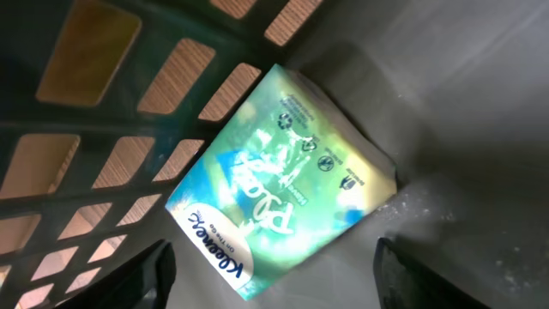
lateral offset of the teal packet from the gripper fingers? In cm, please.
0.6 cm right, more or less.
